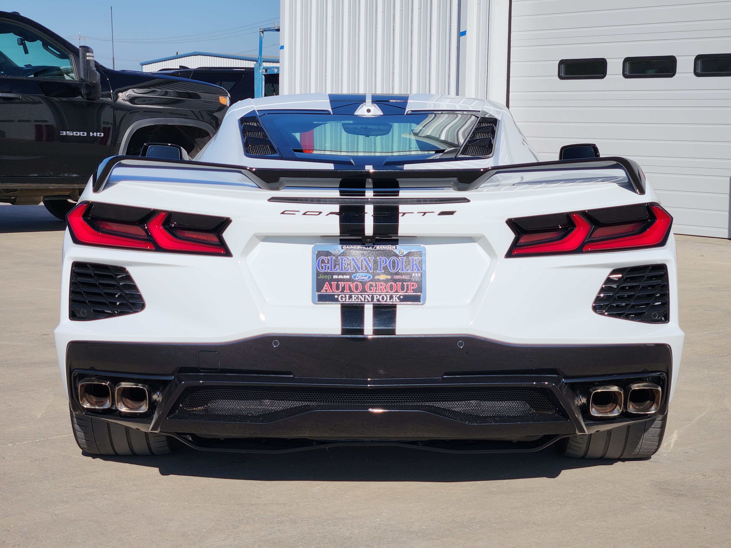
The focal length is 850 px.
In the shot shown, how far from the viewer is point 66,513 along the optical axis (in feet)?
9.00

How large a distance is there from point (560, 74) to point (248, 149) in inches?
351

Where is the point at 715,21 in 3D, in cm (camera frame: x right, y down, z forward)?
(418, -302, 1012)

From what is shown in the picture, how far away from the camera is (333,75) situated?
13.9m

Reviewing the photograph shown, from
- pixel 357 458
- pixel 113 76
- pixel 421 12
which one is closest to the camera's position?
pixel 357 458

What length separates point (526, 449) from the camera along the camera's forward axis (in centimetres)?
280

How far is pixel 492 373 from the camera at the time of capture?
2551mm

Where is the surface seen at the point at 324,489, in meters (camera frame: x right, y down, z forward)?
(-0.14, 0.75, 2.96)

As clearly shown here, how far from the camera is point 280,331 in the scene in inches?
100

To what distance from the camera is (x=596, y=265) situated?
261 centimetres

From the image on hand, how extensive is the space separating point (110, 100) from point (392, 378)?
25.2 ft

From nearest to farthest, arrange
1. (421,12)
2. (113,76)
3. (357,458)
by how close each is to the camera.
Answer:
(357,458)
(113,76)
(421,12)

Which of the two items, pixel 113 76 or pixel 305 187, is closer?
pixel 305 187

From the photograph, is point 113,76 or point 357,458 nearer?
point 357,458

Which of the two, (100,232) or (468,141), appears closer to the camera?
(100,232)

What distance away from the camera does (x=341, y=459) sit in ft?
10.7

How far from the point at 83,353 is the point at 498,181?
4.71 ft

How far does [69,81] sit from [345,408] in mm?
7467

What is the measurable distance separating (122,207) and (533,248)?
50.8 inches

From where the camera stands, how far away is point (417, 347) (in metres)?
2.54

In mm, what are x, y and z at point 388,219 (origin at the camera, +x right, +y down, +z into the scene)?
(71, -165, 2570)

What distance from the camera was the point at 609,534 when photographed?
2609mm

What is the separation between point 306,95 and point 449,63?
343 inches
